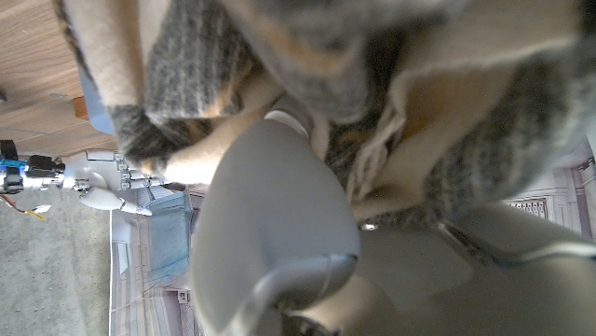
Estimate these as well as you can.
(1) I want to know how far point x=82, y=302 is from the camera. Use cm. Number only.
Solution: 80
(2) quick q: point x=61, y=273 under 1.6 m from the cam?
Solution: Yes
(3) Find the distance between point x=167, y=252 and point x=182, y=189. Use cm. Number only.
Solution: 26
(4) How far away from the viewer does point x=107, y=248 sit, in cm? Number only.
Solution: 90
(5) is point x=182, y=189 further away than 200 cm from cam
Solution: No
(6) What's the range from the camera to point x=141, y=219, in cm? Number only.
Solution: 92
